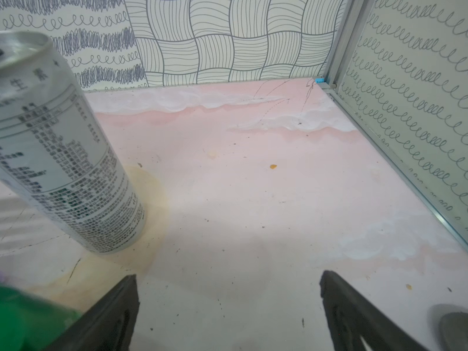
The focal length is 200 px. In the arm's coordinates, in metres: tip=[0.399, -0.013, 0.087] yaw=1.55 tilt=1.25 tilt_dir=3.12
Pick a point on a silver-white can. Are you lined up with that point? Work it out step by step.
Silver-white can: at (24, 125)
Where the gripper would land if lowered vertically: (228, 318)
Error right in the picture ~ -0.090 m
Error up in the picture ~ 0.041 m
Picture right, in the arm's axes = (cos(yaw), sin(yaw)) = (cos(1.55), sin(1.55)) = (0.021, 1.000)
Picture up, in the arm's axes = (-sin(yaw), cos(yaw)) = (-1.000, 0.021)
Move = error right * picture right + error up * picture up = -0.090 * (0.021, 1.000) + 0.041 * (-1.000, 0.021) = (-0.043, -0.089) m
Target = tip + move = (0.399, -0.013) + (-0.043, -0.089) = (0.356, -0.102) m
Length of the move = sqrt((-0.043)**2 + (-0.089)**2) = 0.099 m
Lined up (within 0.02 m)? 0.099 >= 0.02, so no
